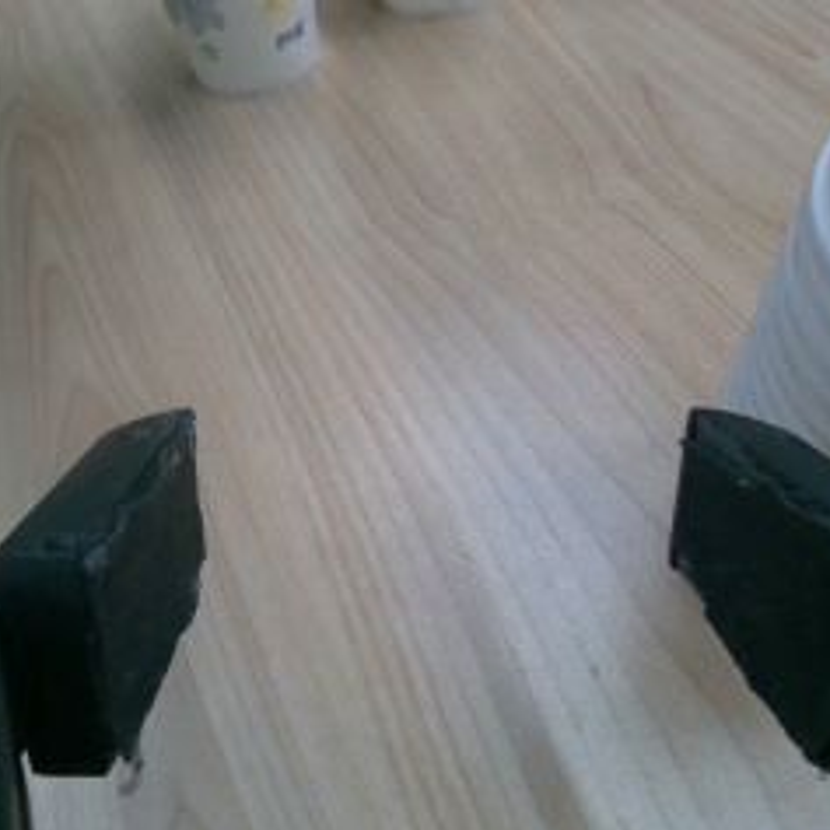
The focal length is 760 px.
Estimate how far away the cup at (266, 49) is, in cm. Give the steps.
True size ≈ 5.1 cm
Opposite edges: (187, 49), (316, 49)
Size in the image = 316 − 187 = 129 px
Distance from the camera = focal length × true size ÷ size in the image = 760 × 5.1 ÷ 129 = 30.0 cm
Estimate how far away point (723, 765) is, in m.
0.153
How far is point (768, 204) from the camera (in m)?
0.237
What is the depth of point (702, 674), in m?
0.163
